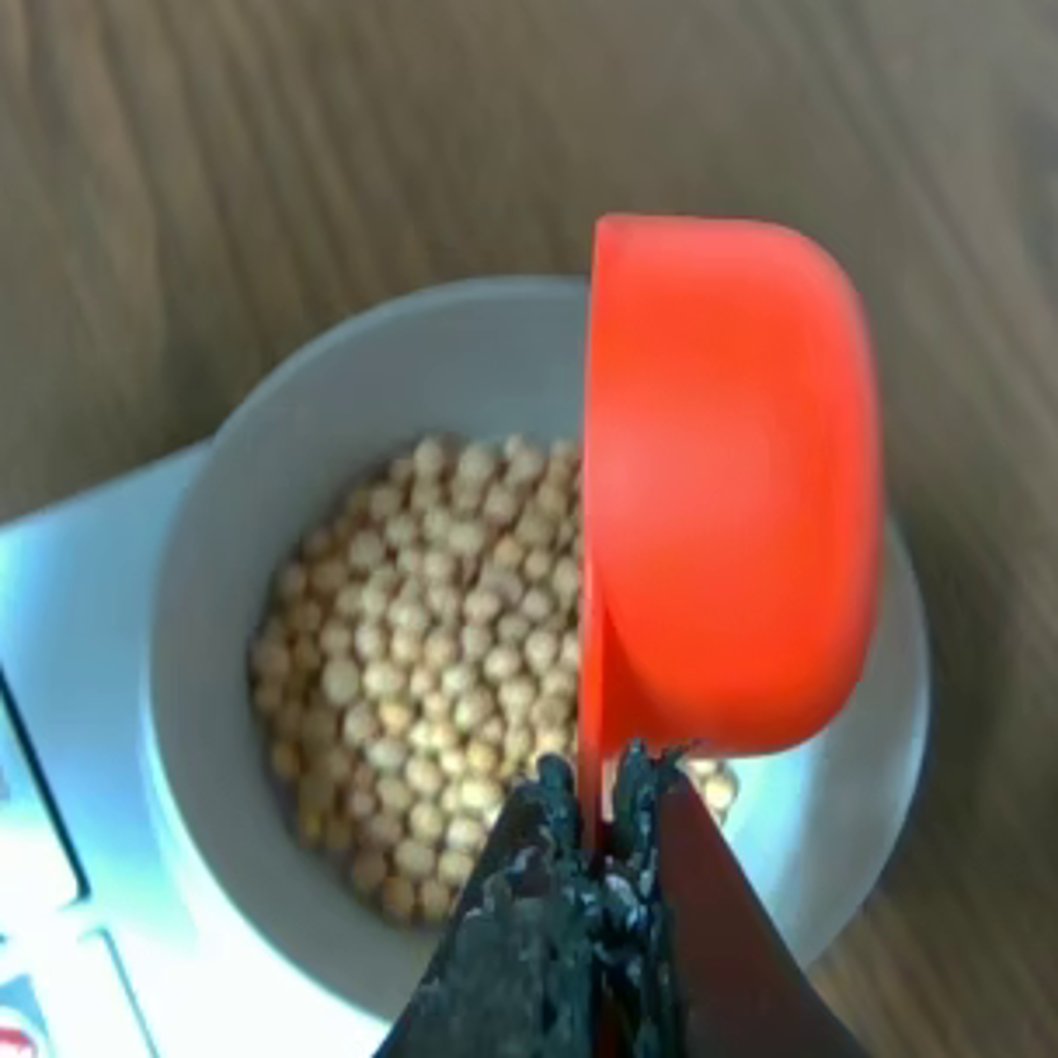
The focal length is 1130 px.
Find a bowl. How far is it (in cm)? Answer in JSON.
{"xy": [457, 363], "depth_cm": 19.9}
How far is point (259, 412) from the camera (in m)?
0.178
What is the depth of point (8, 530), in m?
0.226
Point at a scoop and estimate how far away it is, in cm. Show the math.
Position in the image: (736, 513)
Edge pixels: (586, 507), (881, 511)
Span in the image = sqrt((881 - 586)**2 + (511 - 507)**2) = 295 px
Physical span ~ 2.7 cm
Depth = focal length * physical span / span in the image = 1130 * 2.7 / 295 = 10.3 cm
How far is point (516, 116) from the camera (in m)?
0.304
